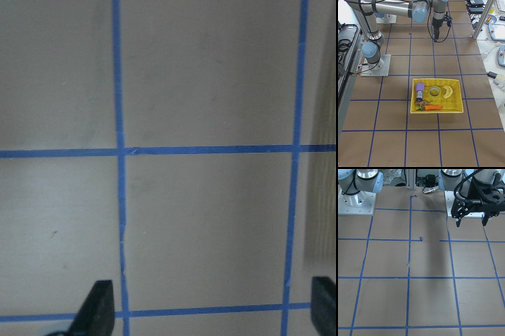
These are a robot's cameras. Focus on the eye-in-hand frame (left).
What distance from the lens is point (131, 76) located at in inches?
16.51

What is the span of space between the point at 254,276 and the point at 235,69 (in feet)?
0.97

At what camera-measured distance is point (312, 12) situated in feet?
1.32

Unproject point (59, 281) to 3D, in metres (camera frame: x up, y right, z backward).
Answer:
(-0.162, -0.155, -0.473)

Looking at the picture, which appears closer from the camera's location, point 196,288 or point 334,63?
point 334,63

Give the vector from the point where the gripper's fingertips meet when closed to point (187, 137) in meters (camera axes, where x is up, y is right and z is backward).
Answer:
(0.098, 0.005, -0.275)

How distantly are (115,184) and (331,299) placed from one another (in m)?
0.35

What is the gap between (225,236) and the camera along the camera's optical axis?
460 mm

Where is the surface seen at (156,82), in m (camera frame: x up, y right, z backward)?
(0.110, -0.015, -0.421)

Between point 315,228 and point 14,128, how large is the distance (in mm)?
433

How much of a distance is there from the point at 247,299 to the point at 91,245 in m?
0.24

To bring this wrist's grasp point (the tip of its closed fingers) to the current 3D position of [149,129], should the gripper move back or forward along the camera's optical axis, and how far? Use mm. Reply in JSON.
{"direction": "forward", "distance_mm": 273}

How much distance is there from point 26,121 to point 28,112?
0.01 m

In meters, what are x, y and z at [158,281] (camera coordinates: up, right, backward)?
(-0.165, -0.014, -0.473)

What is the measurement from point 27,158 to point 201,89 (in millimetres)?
246

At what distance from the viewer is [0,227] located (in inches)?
18.05

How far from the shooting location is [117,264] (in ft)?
1.53

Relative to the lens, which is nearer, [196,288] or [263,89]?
[263,89]

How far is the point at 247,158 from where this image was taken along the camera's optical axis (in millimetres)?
439

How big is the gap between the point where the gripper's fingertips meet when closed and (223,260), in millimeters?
322

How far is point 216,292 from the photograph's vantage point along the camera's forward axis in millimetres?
476

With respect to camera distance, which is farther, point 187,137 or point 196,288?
point 196,288

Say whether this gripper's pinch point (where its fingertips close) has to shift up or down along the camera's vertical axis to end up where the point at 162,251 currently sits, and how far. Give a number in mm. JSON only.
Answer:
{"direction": "down", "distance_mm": 61}

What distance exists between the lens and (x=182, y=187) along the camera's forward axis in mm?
447

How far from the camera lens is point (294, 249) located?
1.519 feet
